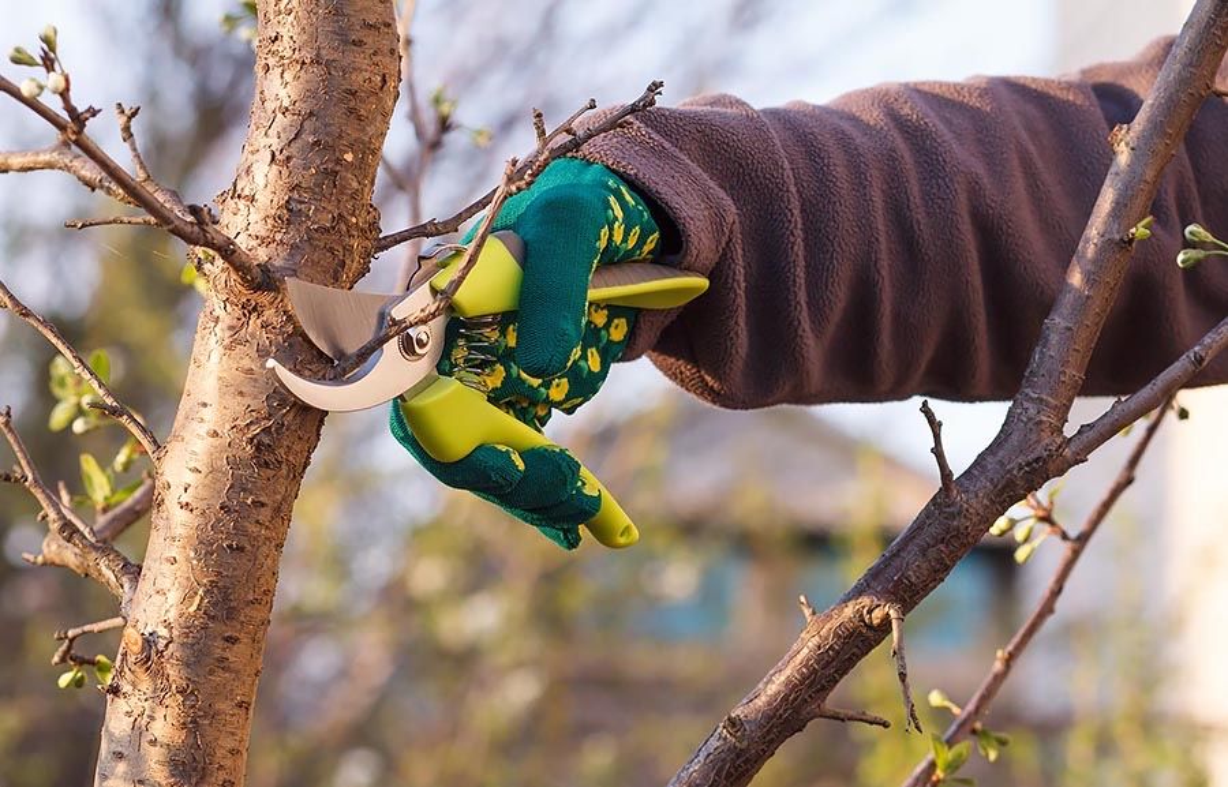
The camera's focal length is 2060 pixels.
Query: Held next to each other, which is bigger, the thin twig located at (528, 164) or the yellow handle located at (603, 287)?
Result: The thin twig.
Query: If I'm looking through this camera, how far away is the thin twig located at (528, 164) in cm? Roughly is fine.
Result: 95 centimeters.
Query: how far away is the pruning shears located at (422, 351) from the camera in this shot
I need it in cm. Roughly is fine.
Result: 93 centimeters.
